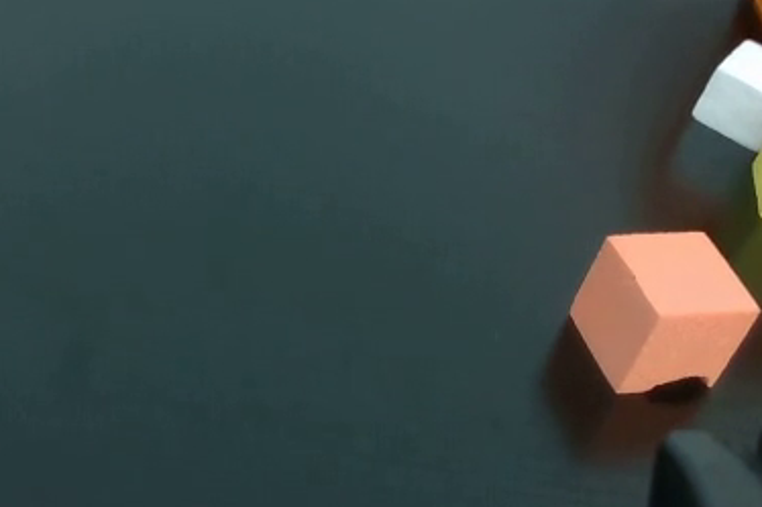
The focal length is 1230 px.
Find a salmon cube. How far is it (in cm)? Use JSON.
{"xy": [661, 308], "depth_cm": 38.7}
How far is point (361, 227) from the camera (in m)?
0.45
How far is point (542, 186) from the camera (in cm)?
49.2
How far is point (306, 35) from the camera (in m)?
0.55
